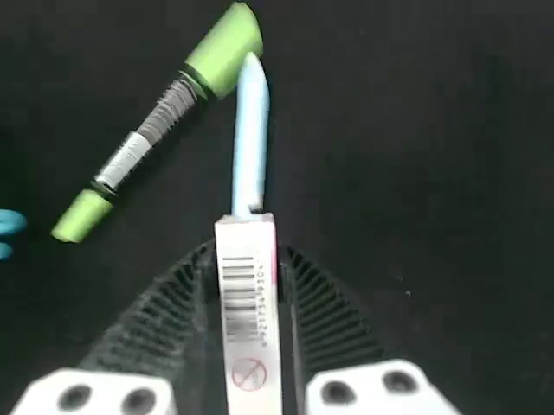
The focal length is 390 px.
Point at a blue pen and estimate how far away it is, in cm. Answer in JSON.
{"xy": [251, 130], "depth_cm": 19.5}
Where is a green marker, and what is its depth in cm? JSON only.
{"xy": [160, 130], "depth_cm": 19.8}
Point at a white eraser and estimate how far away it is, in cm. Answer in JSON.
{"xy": [247, 303], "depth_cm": 12.5}
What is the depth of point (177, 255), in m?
0.19
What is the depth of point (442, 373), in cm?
19.4
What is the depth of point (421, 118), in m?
0.21
